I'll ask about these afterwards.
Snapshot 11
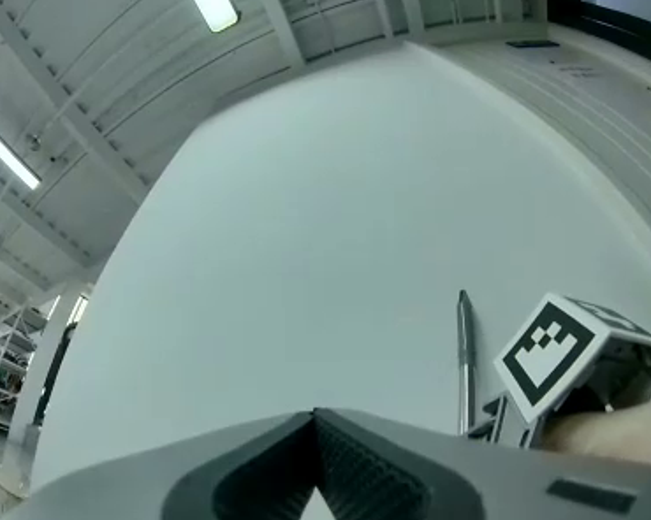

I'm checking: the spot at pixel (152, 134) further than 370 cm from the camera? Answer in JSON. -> {"result": false}
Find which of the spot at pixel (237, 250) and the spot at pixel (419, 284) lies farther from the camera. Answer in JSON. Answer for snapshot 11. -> {"result": "spot at pixel (237, 250)"}
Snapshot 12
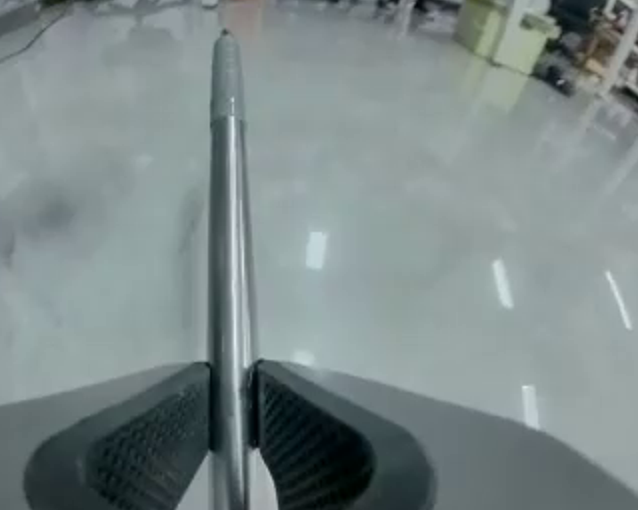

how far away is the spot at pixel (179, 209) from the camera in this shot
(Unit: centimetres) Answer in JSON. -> {"result_cm": 29.7}
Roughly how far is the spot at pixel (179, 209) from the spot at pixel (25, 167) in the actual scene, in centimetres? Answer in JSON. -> {"result_cm": 25.0}
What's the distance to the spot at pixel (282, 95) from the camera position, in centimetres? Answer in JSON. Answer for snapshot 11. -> {"result_cm": 137.5}
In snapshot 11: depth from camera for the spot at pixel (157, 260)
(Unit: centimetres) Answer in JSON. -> {"result_cm": 71.9}
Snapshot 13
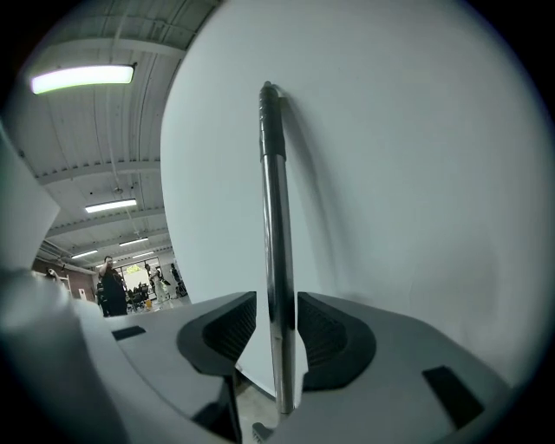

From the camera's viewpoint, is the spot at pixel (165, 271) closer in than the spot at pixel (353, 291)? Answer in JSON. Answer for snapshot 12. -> {"result": true}
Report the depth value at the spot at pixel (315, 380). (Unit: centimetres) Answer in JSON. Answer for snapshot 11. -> {"result_cm": 36.8}
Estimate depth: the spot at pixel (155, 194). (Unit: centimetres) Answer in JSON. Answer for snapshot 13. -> {"result_cm": 295.4}
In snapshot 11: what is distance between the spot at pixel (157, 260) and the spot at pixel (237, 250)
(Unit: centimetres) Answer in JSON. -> {"result_cm": 32.1}
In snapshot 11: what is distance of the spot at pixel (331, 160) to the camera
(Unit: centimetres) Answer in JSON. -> {"result_cm": 71.8}
